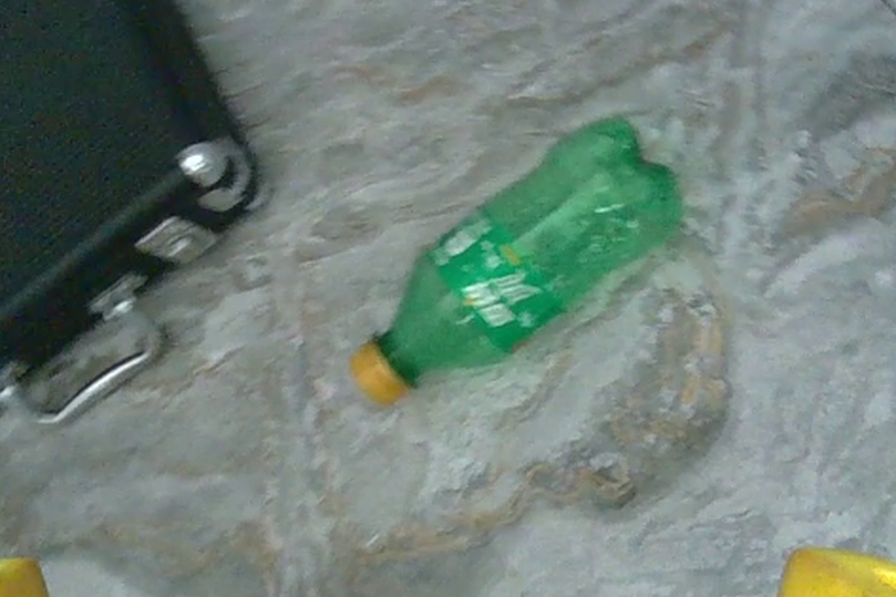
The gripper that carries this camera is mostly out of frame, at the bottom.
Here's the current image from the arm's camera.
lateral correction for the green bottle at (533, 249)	right
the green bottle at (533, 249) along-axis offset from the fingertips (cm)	21.3
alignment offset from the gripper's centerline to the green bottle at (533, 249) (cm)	right by 5.1 / down by 3.3
